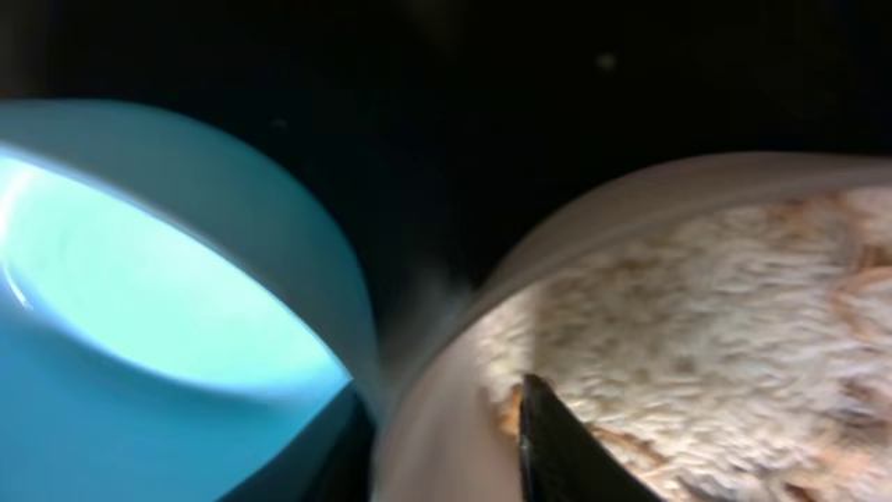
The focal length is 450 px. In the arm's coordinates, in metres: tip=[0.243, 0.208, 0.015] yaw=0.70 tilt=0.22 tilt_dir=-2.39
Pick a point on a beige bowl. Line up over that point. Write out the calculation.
Beige bowl: at (460, 347)
Where the gripper would land: (448, 389)
Error right in the picture ≈ 0.001 m
Error up in the picture ≈ 0.009 m
Picture right, in the arm's axes = (cos(yaw), sin(yaw)) = (cos(0.70), sin(0.70)) = (0.765, 0.644)
Picture up, in the arm's axes = (-sin(yaw), cos(yaw)) = (-0.644, 0.765)
Move = error right * picture right + error up * picture up = 0.001 * (0.765, 0.644) + 0.009 * (-0.644, 0.765) = (-0.005, 0.008) m
Goal = tip + move = (0.243, 0.208) + (-0.005, 0.008) = (0.238, 0.216) m
Distance to move = sqrt((-0.005)^2 + 0.008^2) = 0.009 m
Lined up before moving (within 0.02 m)? 0.009 < 0.02, so yes
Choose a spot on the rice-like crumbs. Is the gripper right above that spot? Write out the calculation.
Rice-like crumbs: at (697, 321)
Where the gripper would land: (448, 389)
Error right in the picture ≈ 0.051 m
Error up in the picture ≈ 0.017 m
Picture right, in the arm's axes = (cos(yaw), sin(yaw)) = (cos(0.70), sin(0.70)) = (0.765, 0.644)
Picture up, in the arm's axes = (-sin(yaw), cos(yaw)) = (-0.644, 0.765)
Move = error right * picture right + error up * picture up = 0.051 * (0.765, 0.644) + 0.017 * (-0.644, 0.765) = (0.028, 0.046) m
Goal = tip + move = (0.243, 0.208) + (0.028, 0.046) = (0.271, 0.254) m
Distance to move = sqrt(0.028^2 + 0.046^2) = 0.054 m
Lined up (within 0.02 m)? 0.054 >= 0.02, so no
